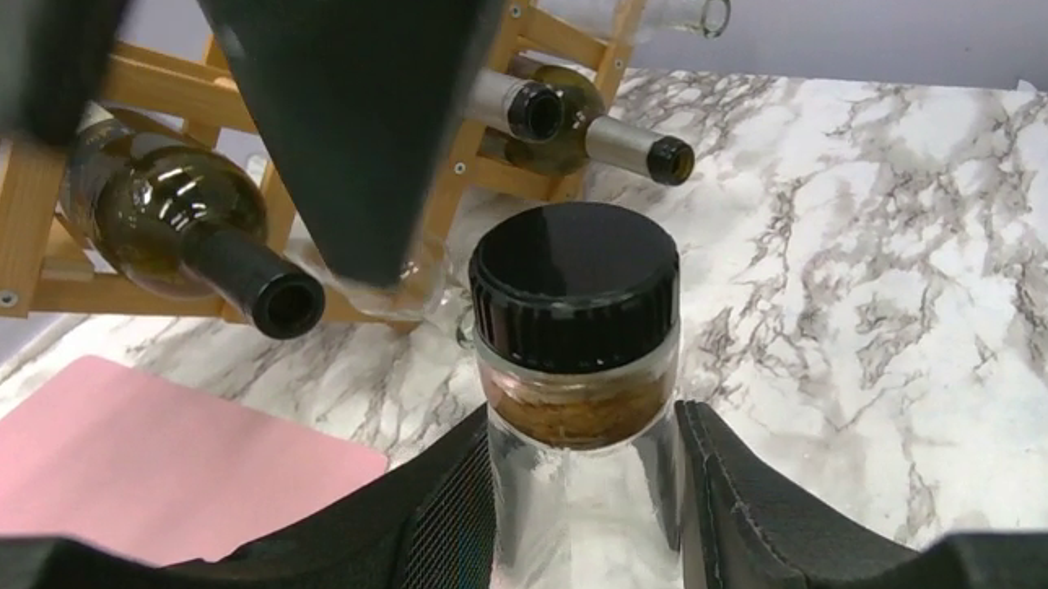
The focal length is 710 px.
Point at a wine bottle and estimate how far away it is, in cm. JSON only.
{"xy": [160, 199], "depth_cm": 31.1}
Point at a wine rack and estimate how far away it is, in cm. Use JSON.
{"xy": [36, 275], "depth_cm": 31.1}
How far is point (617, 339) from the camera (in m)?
0.09
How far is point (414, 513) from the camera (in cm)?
8.7
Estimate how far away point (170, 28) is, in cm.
61.4
